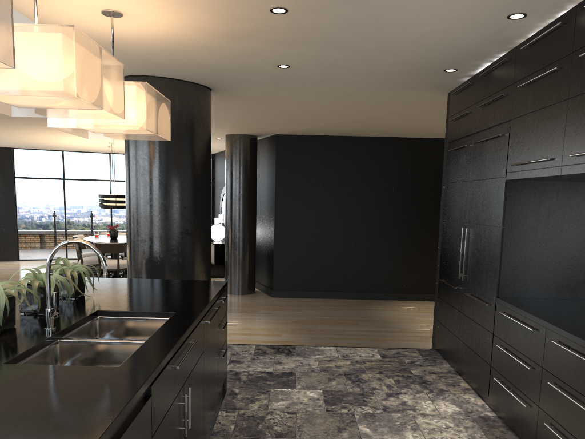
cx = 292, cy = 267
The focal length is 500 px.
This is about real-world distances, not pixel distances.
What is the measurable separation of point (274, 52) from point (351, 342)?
11.5ft

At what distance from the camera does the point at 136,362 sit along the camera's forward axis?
6.17ft

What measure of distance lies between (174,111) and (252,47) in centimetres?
133

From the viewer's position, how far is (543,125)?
9.67ft

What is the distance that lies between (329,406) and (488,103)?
254cm

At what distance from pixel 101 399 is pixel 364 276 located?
24.0 ft

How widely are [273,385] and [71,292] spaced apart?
177 cm

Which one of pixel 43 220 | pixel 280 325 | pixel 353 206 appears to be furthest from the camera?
pixel 43 220

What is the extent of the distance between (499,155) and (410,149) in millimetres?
4933

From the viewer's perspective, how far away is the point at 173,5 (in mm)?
2805

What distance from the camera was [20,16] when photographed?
13.6ft

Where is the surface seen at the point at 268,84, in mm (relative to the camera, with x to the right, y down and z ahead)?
(-227, -1711, 4717)

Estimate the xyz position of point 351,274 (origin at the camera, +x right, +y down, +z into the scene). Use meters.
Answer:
(1.01, 0.12, 8.62)

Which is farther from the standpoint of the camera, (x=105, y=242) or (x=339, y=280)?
(x=105, y=242)

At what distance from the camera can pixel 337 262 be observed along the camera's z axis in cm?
859

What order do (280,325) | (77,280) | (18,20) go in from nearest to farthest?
(77,280) → (18,20) → (280,325)

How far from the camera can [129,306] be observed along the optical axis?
282 cm

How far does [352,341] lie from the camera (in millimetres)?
6081

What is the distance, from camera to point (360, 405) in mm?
3640

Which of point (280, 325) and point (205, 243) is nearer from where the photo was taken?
point (205, 243)

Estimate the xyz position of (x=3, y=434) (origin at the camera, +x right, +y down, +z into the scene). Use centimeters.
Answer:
(-74, 43, 130)

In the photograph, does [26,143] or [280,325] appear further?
[26,143]

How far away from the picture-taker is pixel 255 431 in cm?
319
